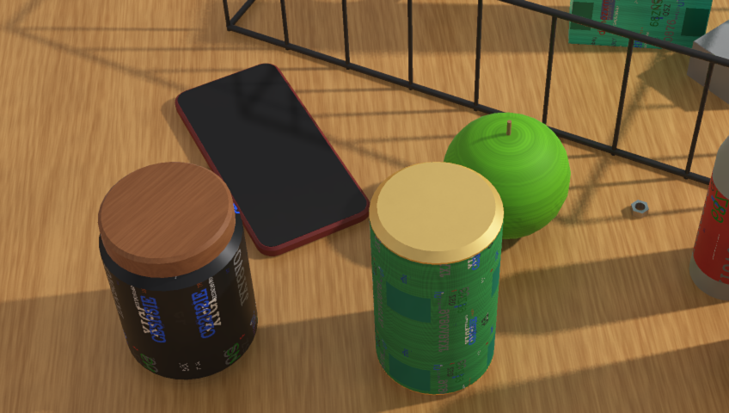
Please report the distance between the lens and the jar at x=178, y=269. (in centimetres) Answer: 63.3
camera to the can at x=435, y=275 distance pls
(in centimetres) Answer: 61.1
The spot at x=225, y=82 or the spot at x=464, y=376: which one is nearer the camera? Answer: spot at x=464, y=376
Depth estimate for the phone at x=272, y=159, please. (in centimetres) Answer: 80.4
Would the spot at x=464, y=319 be farther from the viewpoint than the nut at x=639, y=212? Answer: No
How far from the camera would you say the spot at x=217, y=299 is? (in centimetres) Answer: 66.0
